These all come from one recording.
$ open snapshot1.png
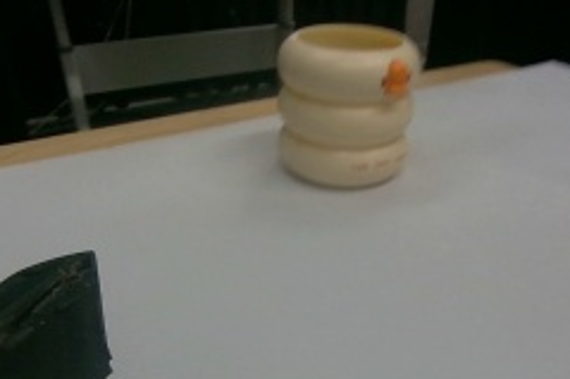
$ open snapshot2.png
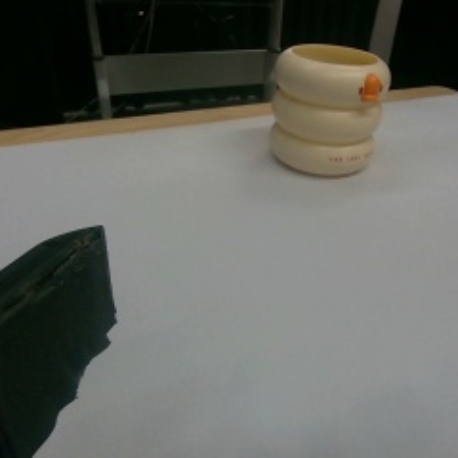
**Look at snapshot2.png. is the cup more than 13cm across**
no

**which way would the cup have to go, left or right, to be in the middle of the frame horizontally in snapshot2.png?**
left

